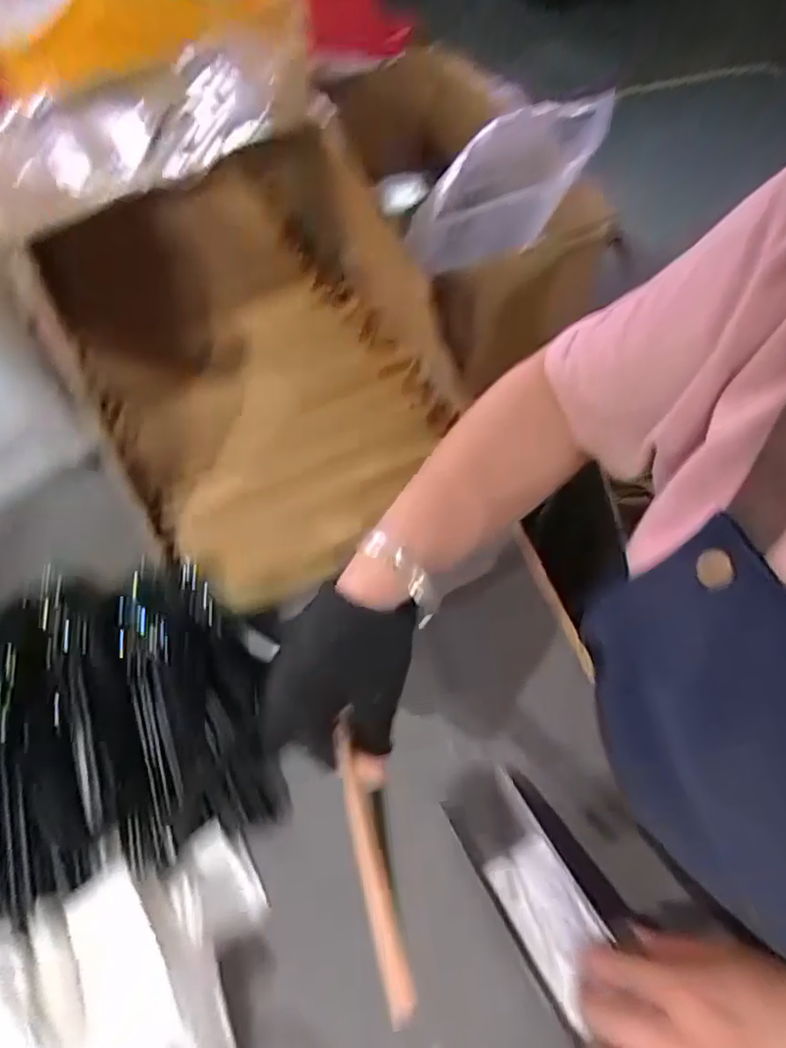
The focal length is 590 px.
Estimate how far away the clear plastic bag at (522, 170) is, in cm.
63.1
